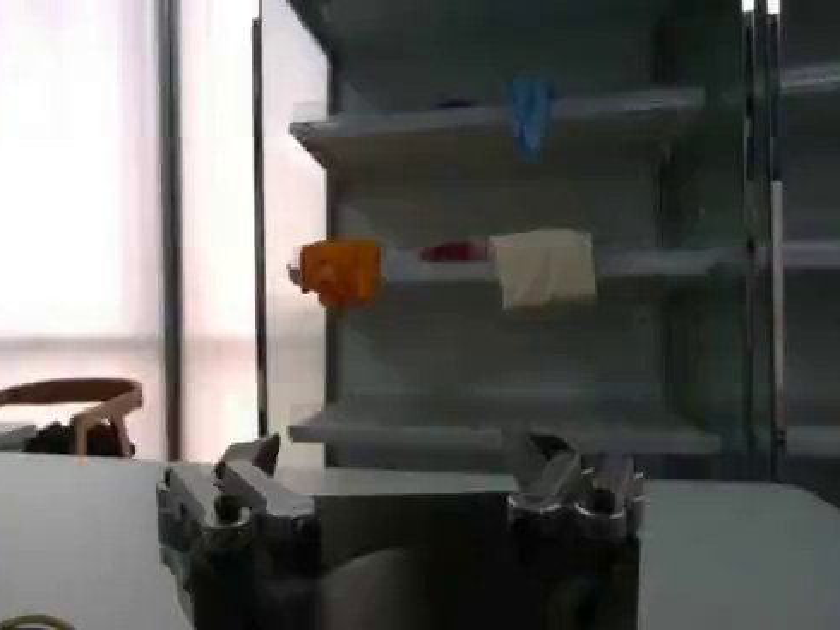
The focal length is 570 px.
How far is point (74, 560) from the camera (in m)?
0.465
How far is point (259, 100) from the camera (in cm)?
118.5
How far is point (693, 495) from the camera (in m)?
0.596
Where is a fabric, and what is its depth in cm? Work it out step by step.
Location: (544, 262)
Endpoints: (497, 272), (594, 262)
Size in pixels = √((594 - 497)² + (272 - 262)²) = 98 px
True size ≈ 19.6 cm
Depth = focal length · true size / size in pixels = 570 · 19.6 / 98 = 114.0 cm
